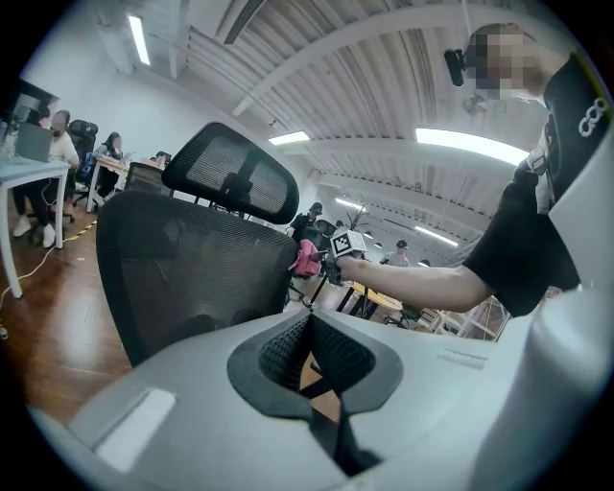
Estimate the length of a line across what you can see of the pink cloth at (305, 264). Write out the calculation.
True span ≈ 11.3 cm
Edge pixels: (301, 275), (314, 247)
Span in pixels = √((314 − 301)² + (275 − 247)²) = 31 px
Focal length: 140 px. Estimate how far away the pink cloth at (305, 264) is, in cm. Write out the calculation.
Distance from the camera = focal length × true span / span in pixels = 140 × 11.3 / 31 = 51.0 cm
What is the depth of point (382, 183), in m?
3.355
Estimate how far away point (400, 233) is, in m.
4.325
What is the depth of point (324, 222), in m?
1.817
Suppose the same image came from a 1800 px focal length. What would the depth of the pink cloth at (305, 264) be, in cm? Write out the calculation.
Distance from the camera = focal length × true span / span in pixels = 1800 × 11.3 / 31 = 656.1 cm
